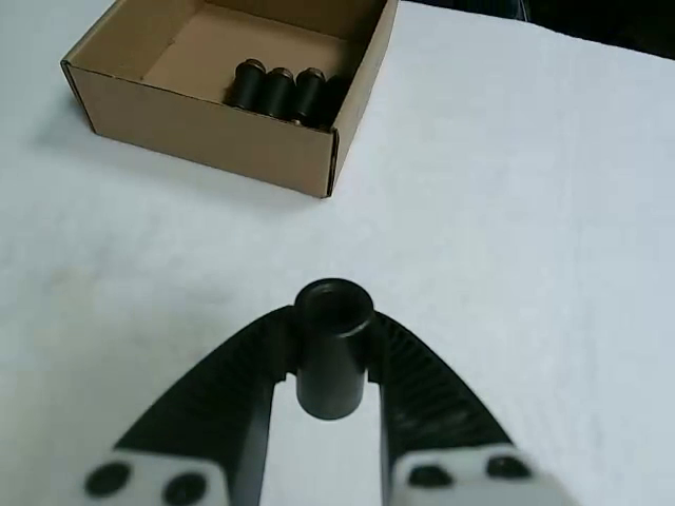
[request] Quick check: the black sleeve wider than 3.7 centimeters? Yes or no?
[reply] No
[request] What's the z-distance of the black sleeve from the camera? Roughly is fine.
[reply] The camera depth at the black sleeve is 12 centimeters.
